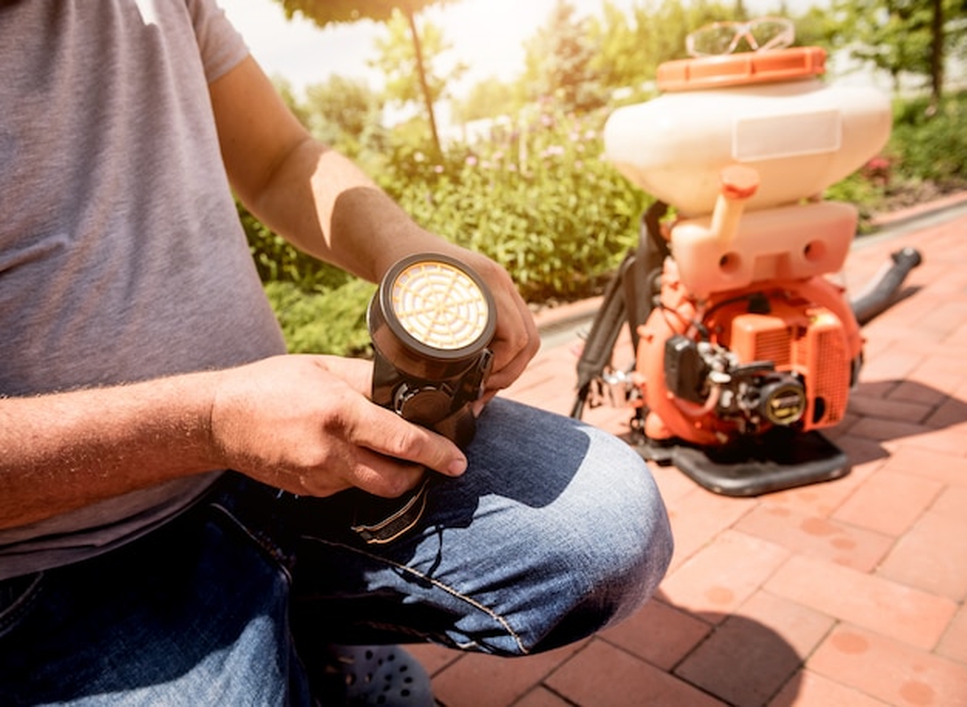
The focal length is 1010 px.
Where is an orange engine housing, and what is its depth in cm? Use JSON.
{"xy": [749, 340], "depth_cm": 130.8}
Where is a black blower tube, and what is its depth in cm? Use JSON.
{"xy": [885, 284], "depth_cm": 190.4}
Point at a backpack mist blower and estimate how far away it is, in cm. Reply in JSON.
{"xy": [739, 263], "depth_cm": 130.0}
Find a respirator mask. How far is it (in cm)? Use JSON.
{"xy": [427, 365], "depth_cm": 78.0}
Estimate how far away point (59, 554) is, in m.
0.831
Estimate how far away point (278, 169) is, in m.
1.046
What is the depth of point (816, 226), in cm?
130.0
